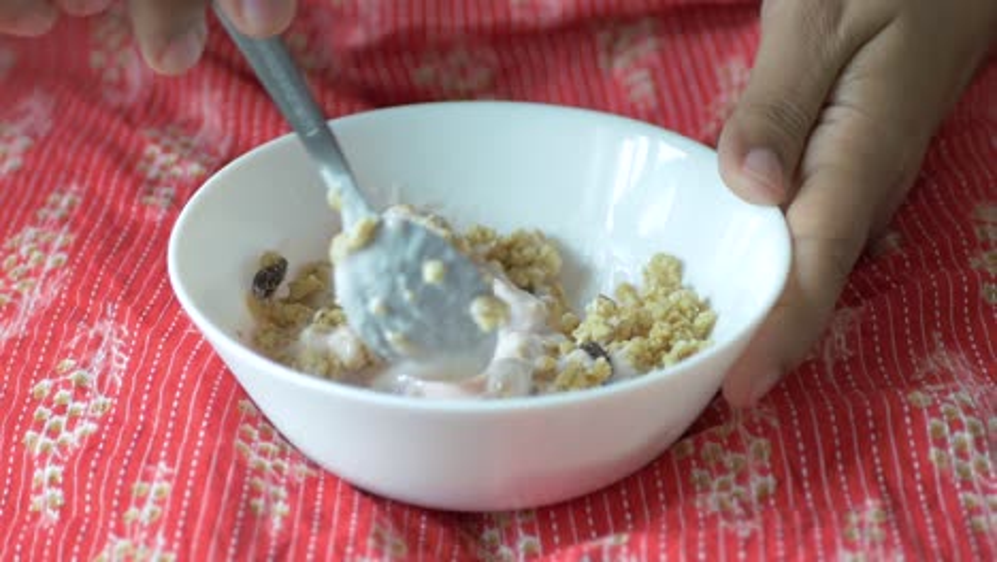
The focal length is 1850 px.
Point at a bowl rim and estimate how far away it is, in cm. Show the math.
Pixel: (456, 403)
Endpoints: (171, 284), (789, 254)
Size in the image = √((789 − 171)² + (284 − 254)²) = 619 px
Actual size ≈ 14.3 cm
Distance from the camera = focal length × actual size / size in the image = 1850 × 14.3 / 619 = 42.7 cm
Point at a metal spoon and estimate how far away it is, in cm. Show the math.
Pixel: (390, 252)
Endpoints: (220, 9), (467, 375)
Size in the image = √((467 − 220)² + (375 − 9)²) = 442 px
Actual size ≈ 10.6 cm
Distance from the camera = focal length × actual size / size in the image = 1850 × 10.6 / 442 = 44.4 cm
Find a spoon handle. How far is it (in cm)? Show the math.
Pixel: (301, 116)
Endpoints: (216, 7), (365, 216)
Size in the image = √((365 − 216)² + (216 − 7)²) = 257 px
Actual size ≈ 6.4 cm
Distance from the camera = focal length × actual size / size in the image = 1850 × 6.4 / 257 = 46.1 cm
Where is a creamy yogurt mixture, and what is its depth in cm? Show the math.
Pixel: (520, 326)
Endpoints: (256, 322), (712, 322)
Size in the image = 712 − 256 = 456 px
Actual size ≈ 12.0 cm
Distance from the camera = focal length × actual size / size in the image = 1850 × 12.0 / 456 = 48.7 cm
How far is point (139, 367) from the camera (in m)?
0.501
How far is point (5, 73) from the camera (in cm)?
64.1
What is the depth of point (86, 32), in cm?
64.6
